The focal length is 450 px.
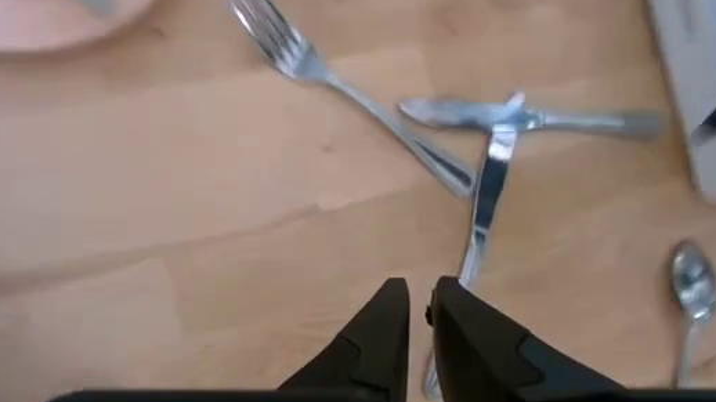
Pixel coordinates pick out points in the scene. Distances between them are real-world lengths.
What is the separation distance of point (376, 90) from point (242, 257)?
13.5 cm

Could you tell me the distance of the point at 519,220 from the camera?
303 millimetres

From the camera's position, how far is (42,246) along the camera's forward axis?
0.770 ft

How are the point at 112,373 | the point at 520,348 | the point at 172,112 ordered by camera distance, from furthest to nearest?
1. the point at 172,112
2. the point at 112,373
3. the point at 520,348

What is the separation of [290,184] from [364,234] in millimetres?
54

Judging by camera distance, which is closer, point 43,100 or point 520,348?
point 520,348

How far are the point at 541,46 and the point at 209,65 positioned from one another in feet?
0.765

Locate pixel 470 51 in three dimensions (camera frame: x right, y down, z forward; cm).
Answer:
(7.9, -10.4, 31.5)

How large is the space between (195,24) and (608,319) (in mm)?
336

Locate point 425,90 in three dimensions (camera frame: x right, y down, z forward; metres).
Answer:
(0.045, -0.074, 0.302)

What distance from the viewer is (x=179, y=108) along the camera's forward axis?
26.3cm

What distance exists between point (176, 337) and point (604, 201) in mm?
301

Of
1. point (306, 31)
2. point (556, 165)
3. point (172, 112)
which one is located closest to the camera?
point (172, 112)

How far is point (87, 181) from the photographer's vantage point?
245 millimetres

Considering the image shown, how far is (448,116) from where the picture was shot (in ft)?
0.993

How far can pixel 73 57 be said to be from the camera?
10.01 inches

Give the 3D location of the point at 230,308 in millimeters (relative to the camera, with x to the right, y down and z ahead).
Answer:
(-72, 61, 251)

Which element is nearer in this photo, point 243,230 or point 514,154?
point 243,230

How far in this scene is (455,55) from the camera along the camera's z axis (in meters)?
0.312

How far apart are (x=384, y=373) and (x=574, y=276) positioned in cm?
28.6

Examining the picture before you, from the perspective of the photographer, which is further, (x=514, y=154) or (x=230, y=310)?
(x=514, y=154)

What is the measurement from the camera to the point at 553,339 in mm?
295

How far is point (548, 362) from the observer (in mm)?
63
